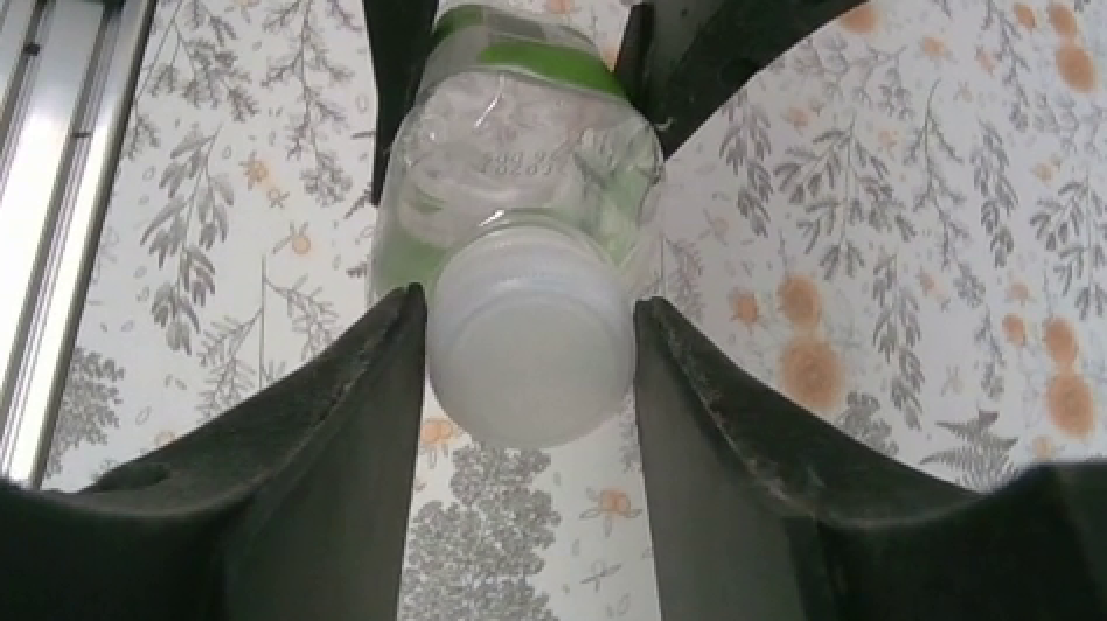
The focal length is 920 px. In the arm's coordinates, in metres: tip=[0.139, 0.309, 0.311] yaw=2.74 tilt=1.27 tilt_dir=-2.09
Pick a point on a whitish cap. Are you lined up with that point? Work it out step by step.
Whitish cap: at (521, 337)
Spot straight below the gripper: (526, 315)
Gap right in the image: about -0.003 m
Gap up in the image: about -0.005 m
Image right, in the arm's axes = (cos(yaw), sin(yaw)) = (cos(2.74), sin(2.74)) = (-0.920, 0.391)
Image up, in the arm's axes = (-sin(yaw), cos(yaw)) = (-0.391, -0.920)
Move = gap right * image right + gap up * image up = -0.003 * (-0.920, 0.391) + (-0.005) * (-0.391, -0.920) = (0.005, 0.003) m
Target = tip + move = (0.139, 0.309) + (0.005, 0.003) = (0.144, 0.312) m
Length of the move = sqrt(0.005^2 + 0.003^2) = 0.006 m
Lined up (within 0.02 m)? 0.006 < 0.02, so yes
